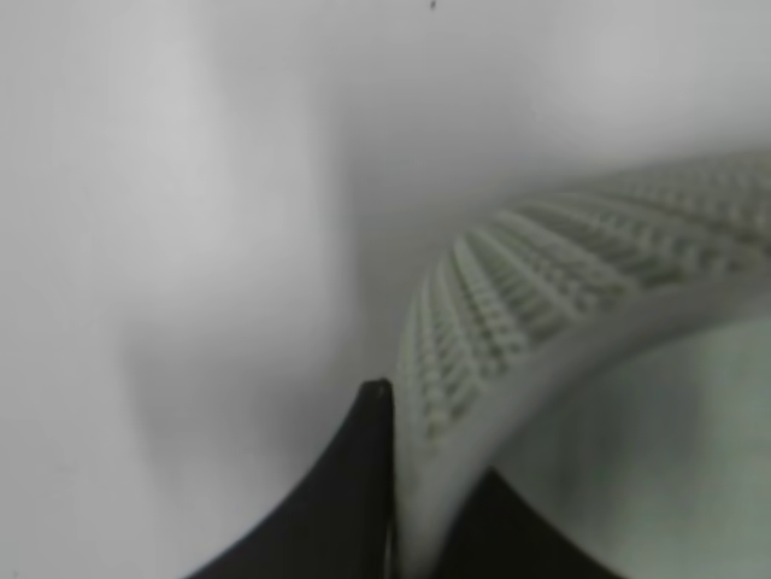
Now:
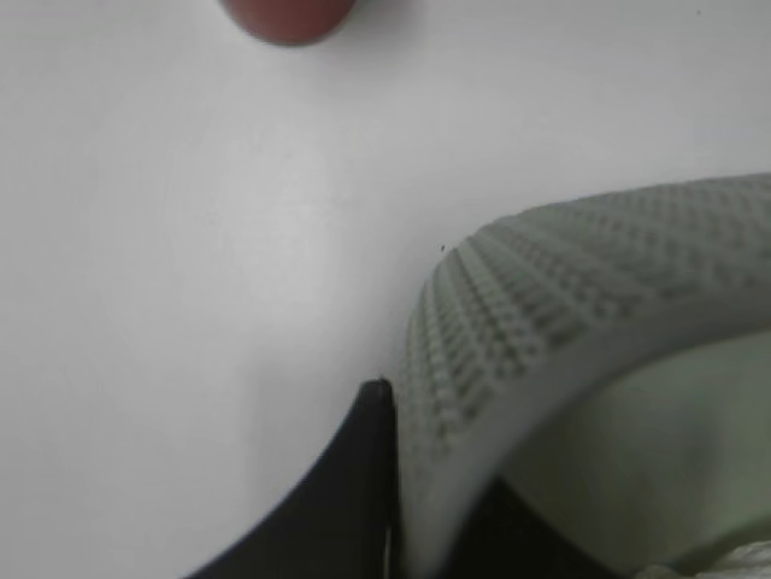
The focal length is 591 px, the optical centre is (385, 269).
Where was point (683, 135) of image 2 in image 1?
out of view
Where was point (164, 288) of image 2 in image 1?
out of view
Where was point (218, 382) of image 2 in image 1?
[82, 294]
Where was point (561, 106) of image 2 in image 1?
out of view
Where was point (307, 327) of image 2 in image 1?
[210, 202]
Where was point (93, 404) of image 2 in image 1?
out of view
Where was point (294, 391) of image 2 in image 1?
[203, 297]
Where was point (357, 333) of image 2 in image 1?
[288, 206]
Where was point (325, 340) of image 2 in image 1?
[241, 220]
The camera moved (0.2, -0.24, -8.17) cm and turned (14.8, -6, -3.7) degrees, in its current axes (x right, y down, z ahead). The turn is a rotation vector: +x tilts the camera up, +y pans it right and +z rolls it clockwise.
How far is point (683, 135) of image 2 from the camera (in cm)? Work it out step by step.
In image 1: out of view, so can't triangulate
Depth by eye ≈ 24.9 cm
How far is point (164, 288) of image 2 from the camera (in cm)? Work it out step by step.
In image 1: out of view, so can't triangulate
Depth by eye ≈ 24.2 cm
